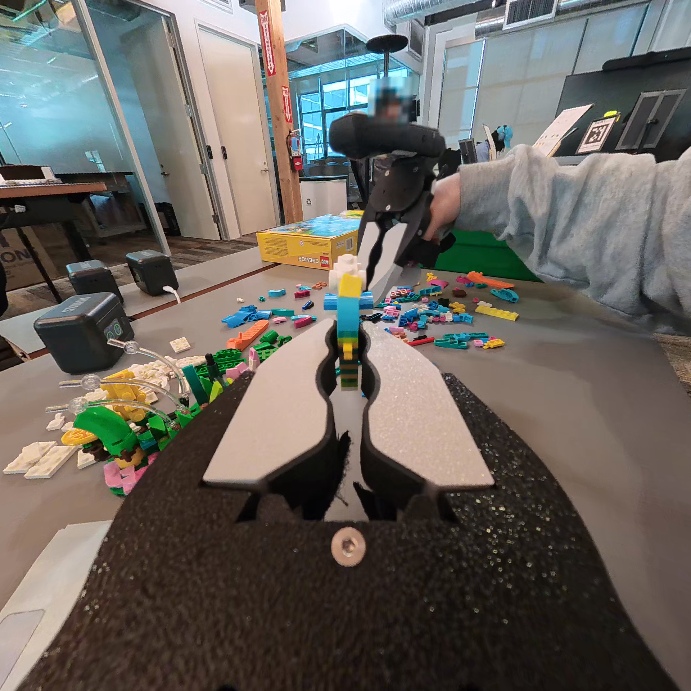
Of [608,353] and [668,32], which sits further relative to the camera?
[668,32]

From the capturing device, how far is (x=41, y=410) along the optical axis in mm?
249

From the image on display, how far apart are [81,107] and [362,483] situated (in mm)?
4367

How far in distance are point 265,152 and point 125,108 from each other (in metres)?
1.816

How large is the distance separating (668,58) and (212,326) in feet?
20.545

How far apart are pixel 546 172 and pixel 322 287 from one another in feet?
1.047

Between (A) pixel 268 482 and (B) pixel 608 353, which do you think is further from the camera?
(B) pixel 608 353

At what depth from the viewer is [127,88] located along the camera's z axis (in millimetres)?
3700

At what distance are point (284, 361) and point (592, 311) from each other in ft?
1.438

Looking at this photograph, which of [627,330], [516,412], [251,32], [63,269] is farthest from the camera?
[251,32]

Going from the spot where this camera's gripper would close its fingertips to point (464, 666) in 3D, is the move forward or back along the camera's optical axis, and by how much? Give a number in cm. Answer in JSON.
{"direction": "back", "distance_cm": 10.6}

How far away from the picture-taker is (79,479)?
0.625 ft

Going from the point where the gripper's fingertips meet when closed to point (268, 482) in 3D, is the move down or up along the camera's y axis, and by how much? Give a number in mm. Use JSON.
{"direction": "down", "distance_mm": 39}

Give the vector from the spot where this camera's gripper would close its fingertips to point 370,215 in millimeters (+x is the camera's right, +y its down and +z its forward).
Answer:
(29, -141, 191)

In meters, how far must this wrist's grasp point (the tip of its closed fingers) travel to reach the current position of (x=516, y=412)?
0.170

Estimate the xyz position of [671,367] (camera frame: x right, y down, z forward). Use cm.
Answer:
(30.2, 2.0, 26.9)

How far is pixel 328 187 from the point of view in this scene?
4318mm

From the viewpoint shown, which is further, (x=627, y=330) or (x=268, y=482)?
(x=627, y=330)

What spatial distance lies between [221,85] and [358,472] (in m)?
5.319

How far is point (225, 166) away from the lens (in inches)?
163.01

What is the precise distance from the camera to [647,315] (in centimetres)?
31.2

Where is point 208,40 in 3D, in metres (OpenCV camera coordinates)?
(-1.685, -3.753, 3.567)

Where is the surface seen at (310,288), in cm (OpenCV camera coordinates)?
(-5.6, -9.1, 46.2)

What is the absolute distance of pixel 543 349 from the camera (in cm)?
30.2

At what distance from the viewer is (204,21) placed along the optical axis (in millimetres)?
3450

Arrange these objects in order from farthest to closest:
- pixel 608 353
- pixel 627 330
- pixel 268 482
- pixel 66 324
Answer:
pixel 627 330 > pixel 608 353 > pixel 66 324 > pixel 268 482

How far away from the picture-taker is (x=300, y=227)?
628mm
